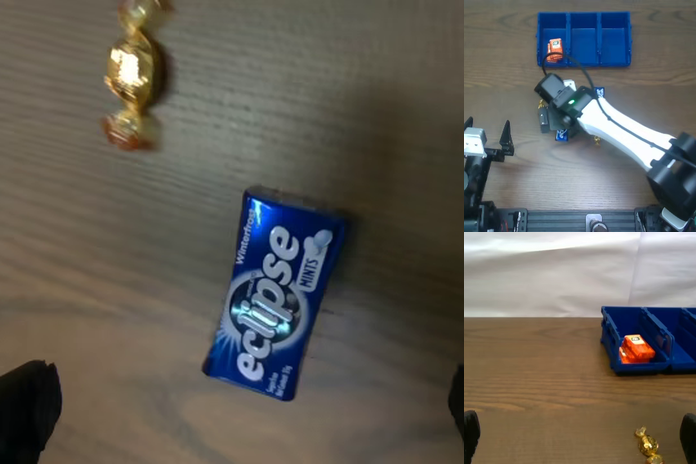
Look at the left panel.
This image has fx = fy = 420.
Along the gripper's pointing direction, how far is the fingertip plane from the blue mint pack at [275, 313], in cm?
4.7 cm
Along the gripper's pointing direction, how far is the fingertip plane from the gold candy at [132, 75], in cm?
8.8 cm
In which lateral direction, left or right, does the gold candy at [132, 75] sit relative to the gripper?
left
